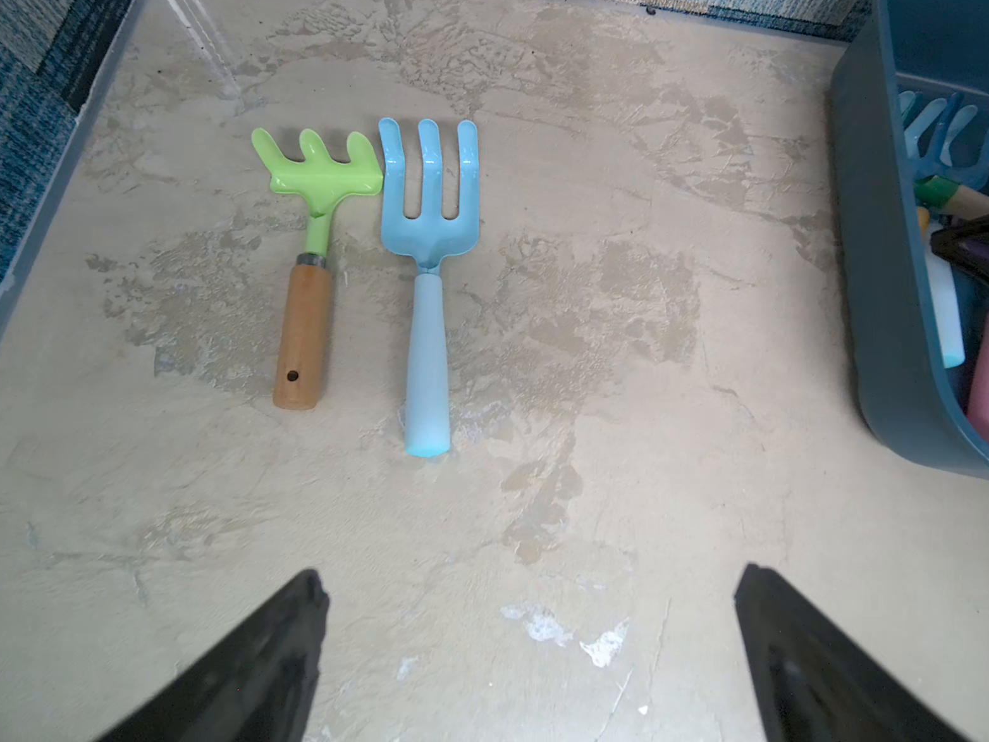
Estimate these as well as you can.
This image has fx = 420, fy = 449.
Input: What's the camera depth reading for the light blue hand rake at pixel (425, 237), in millimetres? Digits only.
Output: 279
Input: The brown handle at pixel (307, 308) — how long is it, in millimetres? Digits only.
Output: 83
Input: Estimate how far from the lens the brown handle at pixel (307, 308) is. (Unit: millimetres) Digits only.
Output: 251
